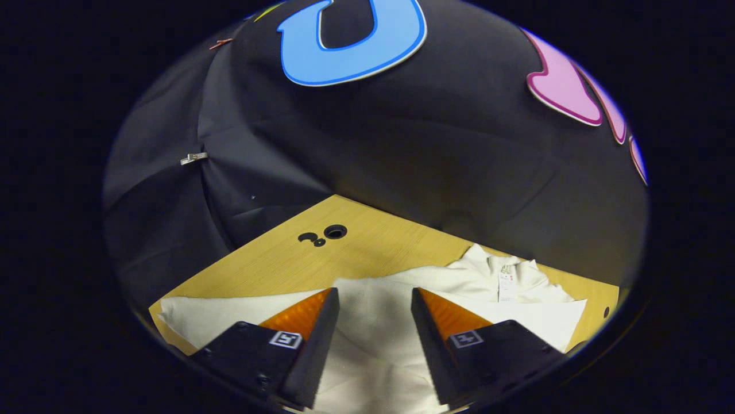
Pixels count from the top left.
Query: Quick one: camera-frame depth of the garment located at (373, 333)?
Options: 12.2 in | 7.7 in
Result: 7.7 in
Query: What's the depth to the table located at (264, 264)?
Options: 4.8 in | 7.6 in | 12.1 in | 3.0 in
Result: 12.1 in
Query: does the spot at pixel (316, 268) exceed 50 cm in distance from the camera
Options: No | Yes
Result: No
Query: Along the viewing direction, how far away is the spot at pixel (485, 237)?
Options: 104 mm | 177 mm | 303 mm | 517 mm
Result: 303 mm
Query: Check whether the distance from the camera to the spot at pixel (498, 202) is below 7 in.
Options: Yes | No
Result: No
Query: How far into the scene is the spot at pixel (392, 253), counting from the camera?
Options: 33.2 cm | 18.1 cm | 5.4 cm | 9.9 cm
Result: 33.2 cm
